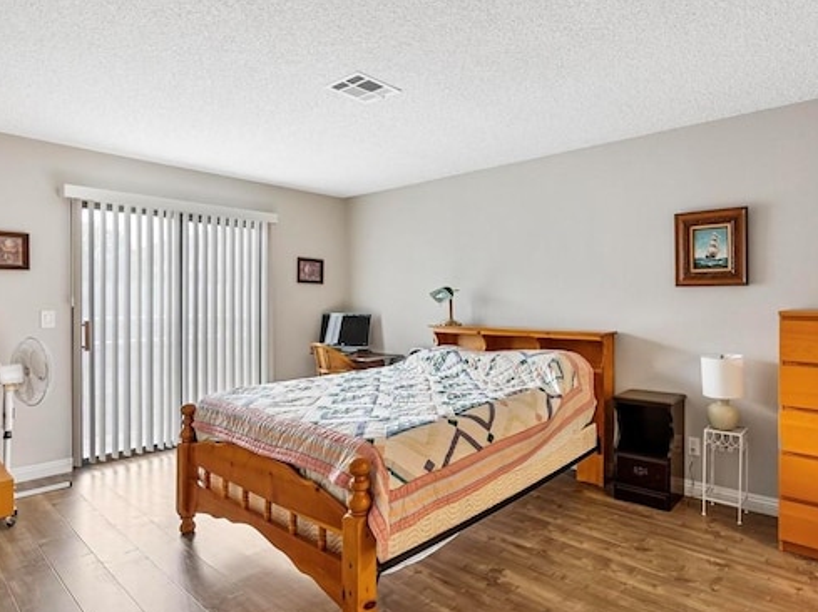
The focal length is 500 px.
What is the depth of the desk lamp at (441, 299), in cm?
469.1
